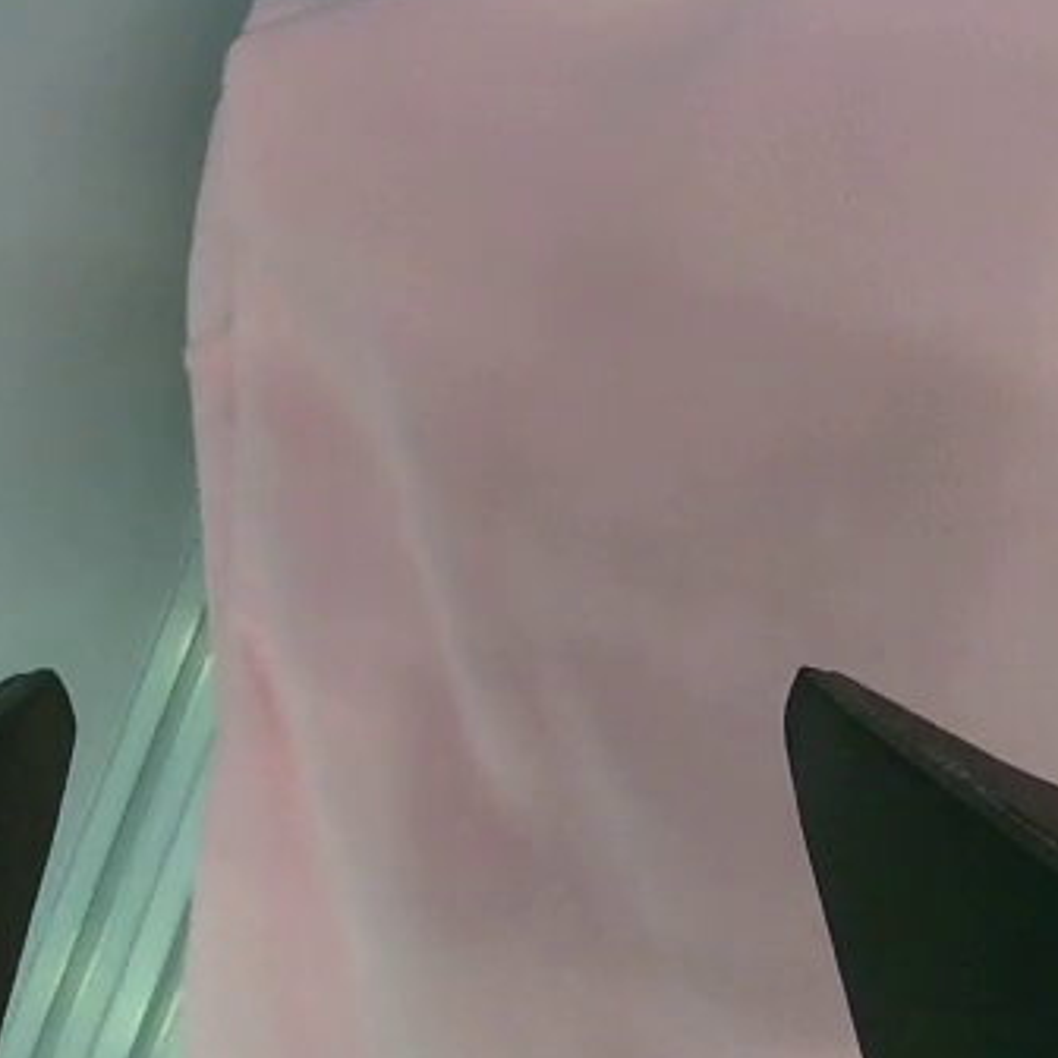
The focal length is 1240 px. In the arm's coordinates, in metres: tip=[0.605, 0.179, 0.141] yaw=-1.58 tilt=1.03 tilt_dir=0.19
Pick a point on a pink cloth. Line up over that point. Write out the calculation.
Pink cloth: pixel (895, 284)
Where the gripper would land: (537, 699)
Offset right in the image ≈ 0.057 m
Offset up in the image ≈ 0.058 m
Image right, in the arm's axes = (cos(yaw), sin(yaw)) = (cos(-1.58), sin(-1.58)) = (-0.009, -1.000)
Image up, in the arm's axes = (-sin(yaw), cos(yaw)) = (1.000, -0.009)
Move = offset right × image right + offset up × image up = 0.057 × (-0.009, -1.000) + 0.058 × (1.000, -0.009) = (0.057, -0.058) m
Goal = tip + move = (0.605, 0.179) + (0.057, -0.058) = (0.662, 0.121) m
Distance to move = √(0.057² + (-0.058)²) = 0.081 m
Lined up already (within 0.02 m)? 0.081 ≥ 0.02, so no
